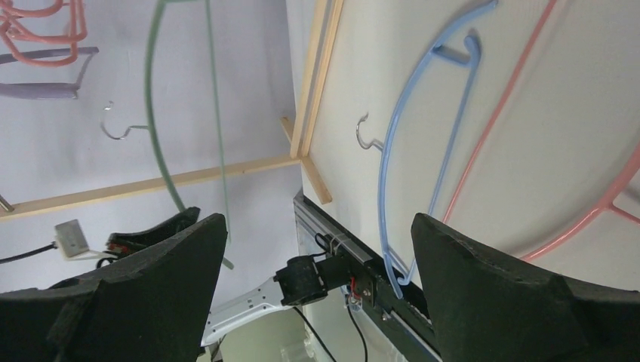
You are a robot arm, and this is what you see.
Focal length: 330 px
Find the distance between the spot at <272, 281> and the camera.
Options: 14.2 inches | 24.5 inches
-> 24.5 inches
Say how much deeper the spot at <118, 249> sits than the spot at <619, 60>.
Options: 7.3 inches | 15.8 inches
-> 7.3 inches
Which sits closer to the camera, the spot at <415, 151> or the spot at <498, 276>, in this frame?
Options: the spot at <415, 151> | the spot at <498, 276>
-> the spot at <498, 276>
How far into the scene is the spot at <96, 229>, counting from the camera?
Options: 63.4 inches | 13.3 inches | 6.1 inches | 29.0 inches
-> 29.0 inches
